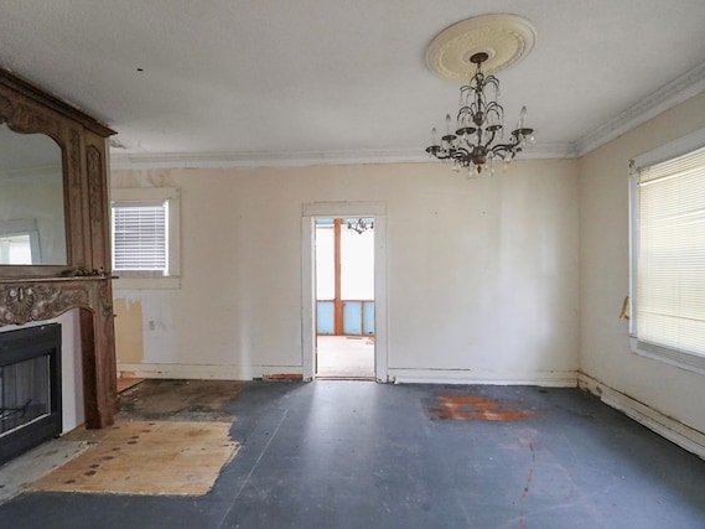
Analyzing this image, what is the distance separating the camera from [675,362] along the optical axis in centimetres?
254

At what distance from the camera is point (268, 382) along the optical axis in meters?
3.95

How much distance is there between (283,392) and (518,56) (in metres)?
3.60

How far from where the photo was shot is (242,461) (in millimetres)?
2322

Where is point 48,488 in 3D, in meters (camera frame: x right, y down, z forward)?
(-1.88, 1.39, 2.03)

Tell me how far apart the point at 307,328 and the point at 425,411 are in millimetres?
1613

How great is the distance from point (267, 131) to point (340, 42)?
1562mm

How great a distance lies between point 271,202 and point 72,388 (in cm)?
258

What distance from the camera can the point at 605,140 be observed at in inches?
130

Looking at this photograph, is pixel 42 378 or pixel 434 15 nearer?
pixel 434 15

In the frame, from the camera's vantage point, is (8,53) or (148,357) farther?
(148,357)

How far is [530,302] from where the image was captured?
3.83 m

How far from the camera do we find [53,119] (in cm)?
254

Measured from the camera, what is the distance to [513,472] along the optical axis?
220cm

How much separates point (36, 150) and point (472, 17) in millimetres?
3091

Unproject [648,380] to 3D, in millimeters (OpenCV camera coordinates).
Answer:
(2475, 975, 2800)

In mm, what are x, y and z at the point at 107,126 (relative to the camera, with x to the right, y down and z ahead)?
(-2244, -1257, 3011)

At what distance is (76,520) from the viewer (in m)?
1.78

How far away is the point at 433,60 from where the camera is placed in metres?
2.10

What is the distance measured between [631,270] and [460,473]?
7.69ft

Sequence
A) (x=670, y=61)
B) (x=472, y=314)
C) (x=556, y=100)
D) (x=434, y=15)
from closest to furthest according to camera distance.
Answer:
(x=434, y=15), (x=670, y=61), (x=556, y=100), (x=472, y=314)

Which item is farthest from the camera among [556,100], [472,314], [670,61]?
[472,314]
